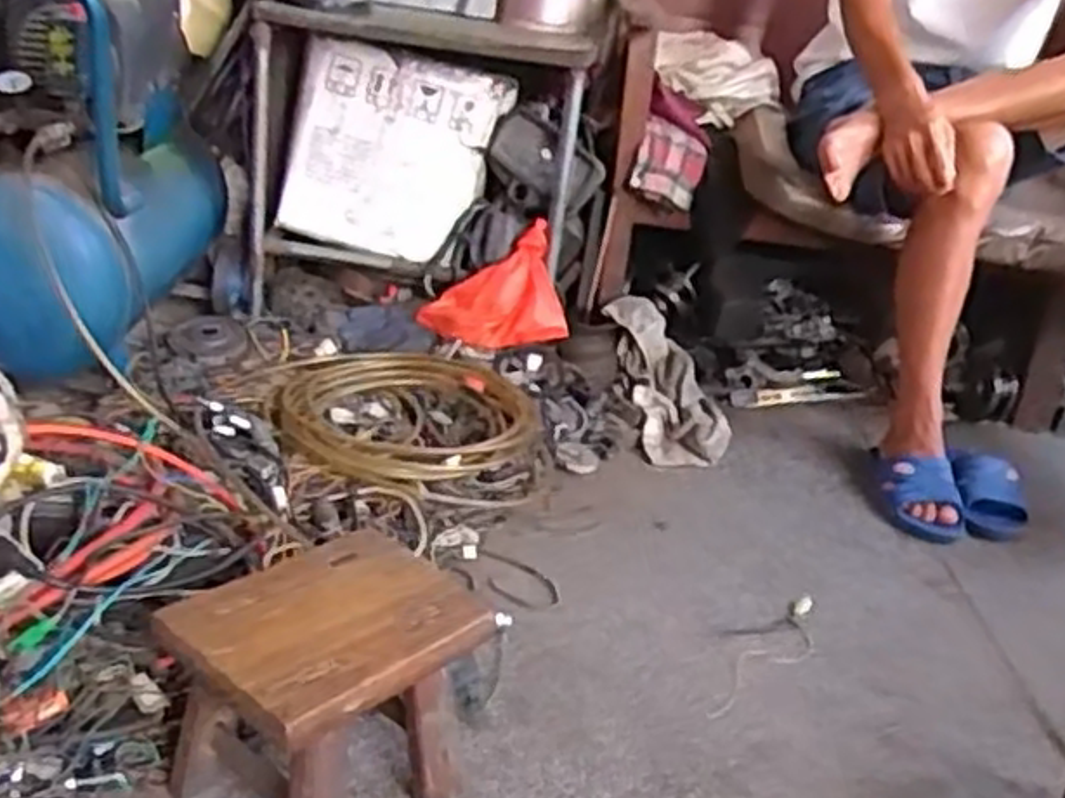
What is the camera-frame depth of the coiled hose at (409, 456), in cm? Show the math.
Edges: (273, 412), (539, 429)
True span across the line of sight ≈ 36.2 cm
Apparent span = √((539 − 273)² + (429 − 412)²) = 267 px
Focal length ≈ 1070 px
Depth = focal length × true span ÷ apparent span = 1070 × 36.2 ÷ 267 = 145.1 cm
